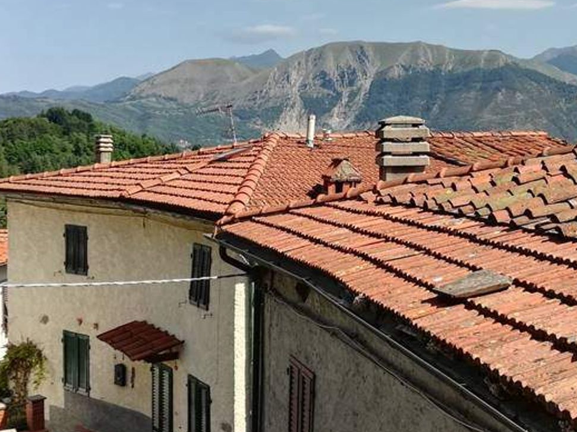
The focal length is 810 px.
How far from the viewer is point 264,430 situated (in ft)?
31.2

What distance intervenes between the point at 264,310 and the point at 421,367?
448cm

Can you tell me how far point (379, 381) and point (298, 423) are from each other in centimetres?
229

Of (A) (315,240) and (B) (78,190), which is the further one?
(B) (78,190)

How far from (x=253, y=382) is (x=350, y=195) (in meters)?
2.51

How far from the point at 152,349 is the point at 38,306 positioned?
206 inches

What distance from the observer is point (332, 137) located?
20066 millimetres

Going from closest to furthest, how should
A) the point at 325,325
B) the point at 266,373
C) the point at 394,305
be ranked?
1. the point at 394,305
2. the point at 325,325
3. the point at 266,373

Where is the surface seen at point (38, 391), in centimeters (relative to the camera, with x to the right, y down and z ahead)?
(-588, 414, 1989)

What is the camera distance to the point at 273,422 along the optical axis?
923 centimetres

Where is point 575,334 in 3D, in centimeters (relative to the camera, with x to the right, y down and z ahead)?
(150, 62, 416)

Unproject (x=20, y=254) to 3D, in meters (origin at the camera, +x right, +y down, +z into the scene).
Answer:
(-6.44, 0.92, 20.29)

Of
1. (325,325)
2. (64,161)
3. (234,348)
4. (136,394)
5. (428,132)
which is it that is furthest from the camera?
(64,161)

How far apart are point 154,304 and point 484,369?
1316 cm

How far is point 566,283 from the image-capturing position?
499 cm

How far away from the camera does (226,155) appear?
726 inches

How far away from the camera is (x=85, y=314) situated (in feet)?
61.1

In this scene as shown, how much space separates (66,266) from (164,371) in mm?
4154

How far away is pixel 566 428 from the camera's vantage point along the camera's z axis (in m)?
3.54

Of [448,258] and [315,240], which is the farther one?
[315,240]

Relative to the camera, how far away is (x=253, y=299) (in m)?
9.63

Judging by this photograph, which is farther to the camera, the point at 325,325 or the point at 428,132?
the point at 428,132

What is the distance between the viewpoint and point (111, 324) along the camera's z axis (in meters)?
17.9
